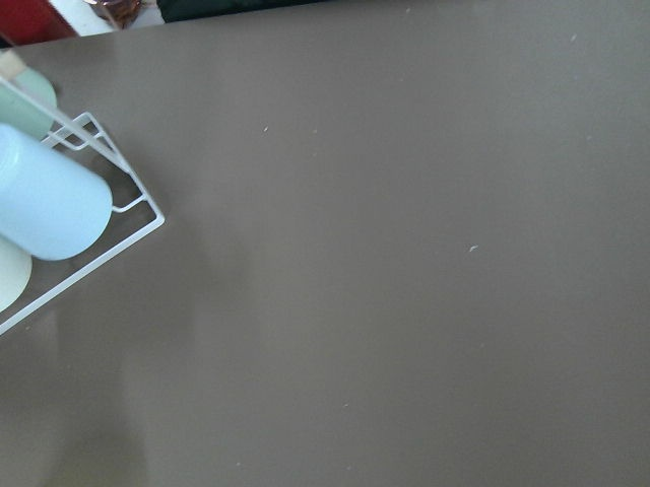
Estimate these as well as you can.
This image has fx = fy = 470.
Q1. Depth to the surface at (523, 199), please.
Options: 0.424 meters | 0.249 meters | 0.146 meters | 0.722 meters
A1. 0.424 meters

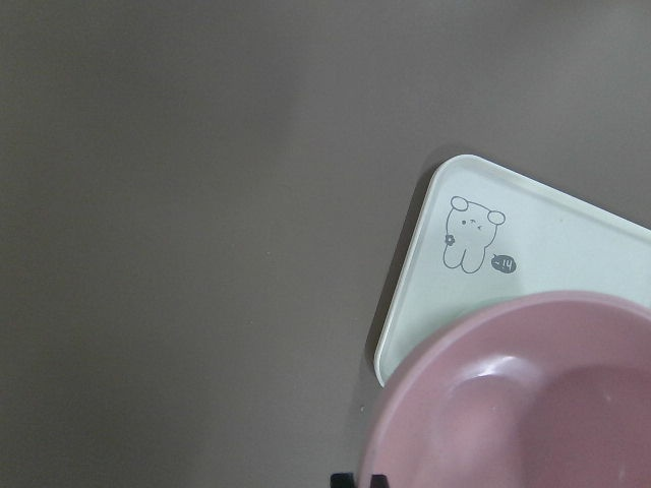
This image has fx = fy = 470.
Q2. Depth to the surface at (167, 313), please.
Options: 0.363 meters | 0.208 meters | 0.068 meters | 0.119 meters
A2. 0.363 meters

